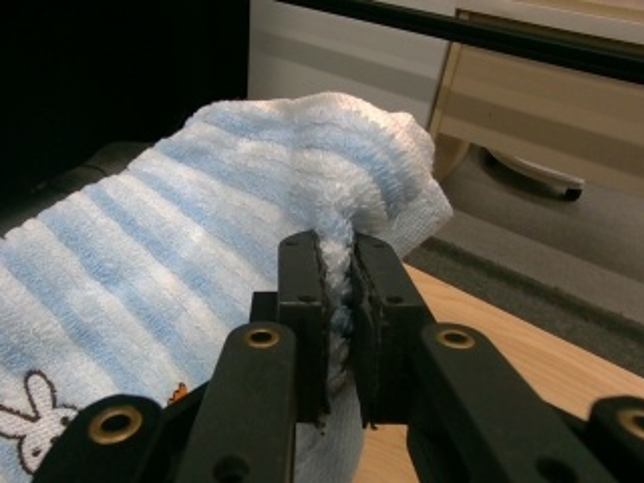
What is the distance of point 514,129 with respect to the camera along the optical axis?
1.276 meters

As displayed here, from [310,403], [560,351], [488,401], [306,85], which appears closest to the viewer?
[488,401]

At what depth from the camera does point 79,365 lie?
10.9cm

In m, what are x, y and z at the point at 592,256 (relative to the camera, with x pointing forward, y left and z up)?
(1.498, -0.890, -0.050)

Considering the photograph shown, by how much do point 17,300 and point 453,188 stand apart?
1754 millimetres

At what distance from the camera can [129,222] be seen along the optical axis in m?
0.150

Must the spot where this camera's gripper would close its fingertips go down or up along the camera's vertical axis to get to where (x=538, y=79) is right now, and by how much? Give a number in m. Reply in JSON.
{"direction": "up", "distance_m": 0.432}

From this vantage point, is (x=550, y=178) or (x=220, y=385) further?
(x=550, y=178)

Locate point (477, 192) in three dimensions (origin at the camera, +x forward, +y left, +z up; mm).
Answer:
(1735, -601, 191)

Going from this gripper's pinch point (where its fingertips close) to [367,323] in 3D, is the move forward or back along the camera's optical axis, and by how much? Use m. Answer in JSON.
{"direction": "back", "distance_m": 0.028}

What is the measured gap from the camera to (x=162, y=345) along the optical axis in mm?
116

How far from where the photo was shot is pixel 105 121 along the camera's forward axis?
1.411 meters

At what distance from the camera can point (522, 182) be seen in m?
1.825

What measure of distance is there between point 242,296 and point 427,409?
0.071m

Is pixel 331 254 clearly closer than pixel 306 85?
Yes

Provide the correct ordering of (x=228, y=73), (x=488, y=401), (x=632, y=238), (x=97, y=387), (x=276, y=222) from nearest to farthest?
1. (x=488, y=401)
2. (x=97, y=387)
3. (x=276, y=222)
4. (x=228, y=73)
5. (x=632, y=238)

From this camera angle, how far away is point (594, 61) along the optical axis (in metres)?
0.825

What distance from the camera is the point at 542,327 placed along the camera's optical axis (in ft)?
4.091

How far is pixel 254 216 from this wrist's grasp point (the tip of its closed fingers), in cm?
4.9

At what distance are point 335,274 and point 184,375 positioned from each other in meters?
0.046

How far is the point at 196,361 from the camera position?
111mm

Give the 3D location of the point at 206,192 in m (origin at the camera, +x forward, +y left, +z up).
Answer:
(0.164, 0.044, 0.019)

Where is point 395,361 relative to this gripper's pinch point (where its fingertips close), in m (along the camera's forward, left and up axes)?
(-0.033, -0.012, -0.015)

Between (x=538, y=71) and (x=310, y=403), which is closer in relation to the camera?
(x=310, y=403)

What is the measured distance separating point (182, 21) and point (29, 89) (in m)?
0.490

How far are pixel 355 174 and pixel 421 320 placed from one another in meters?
0.059

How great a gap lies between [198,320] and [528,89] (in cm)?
130.4
